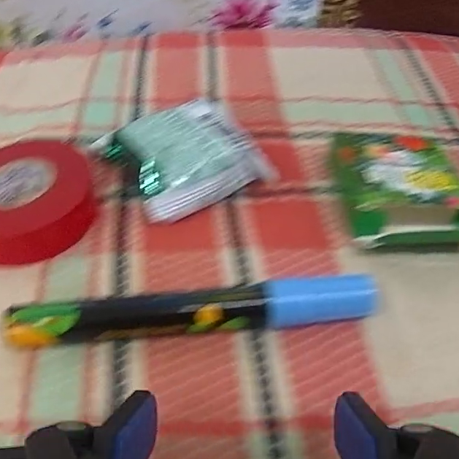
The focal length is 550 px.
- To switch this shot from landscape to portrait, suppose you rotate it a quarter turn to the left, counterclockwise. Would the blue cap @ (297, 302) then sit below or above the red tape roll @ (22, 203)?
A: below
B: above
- B
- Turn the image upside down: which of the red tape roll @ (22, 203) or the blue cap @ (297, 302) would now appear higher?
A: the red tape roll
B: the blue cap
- B
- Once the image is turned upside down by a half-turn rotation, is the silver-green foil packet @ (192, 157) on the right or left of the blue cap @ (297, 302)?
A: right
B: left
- A
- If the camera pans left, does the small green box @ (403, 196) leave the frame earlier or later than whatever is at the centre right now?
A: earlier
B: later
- A
